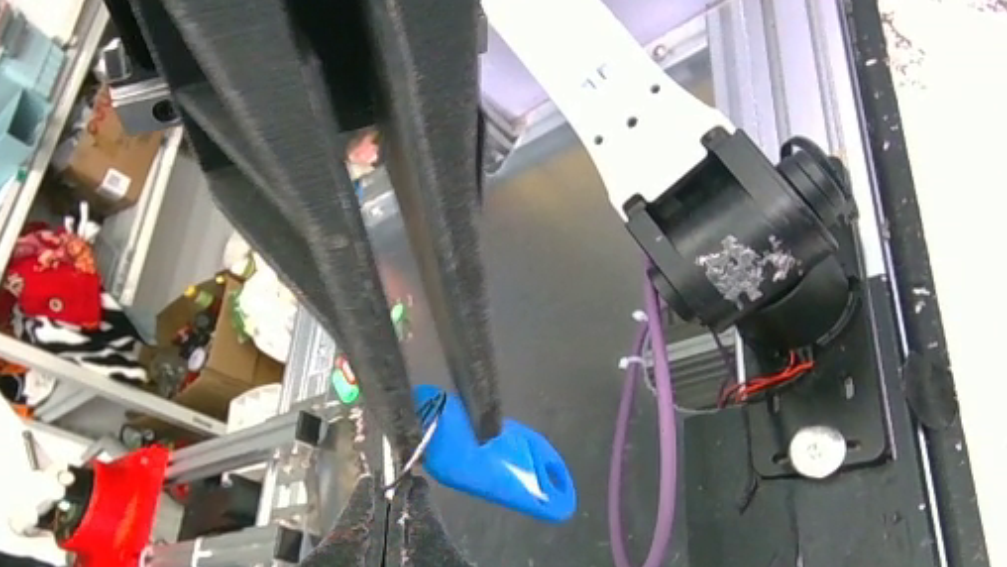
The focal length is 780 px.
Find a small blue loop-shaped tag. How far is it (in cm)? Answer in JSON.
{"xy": [516, 472], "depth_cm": 14.6}
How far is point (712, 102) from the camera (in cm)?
57.5
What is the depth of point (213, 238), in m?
2.662
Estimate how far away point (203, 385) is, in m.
2.057
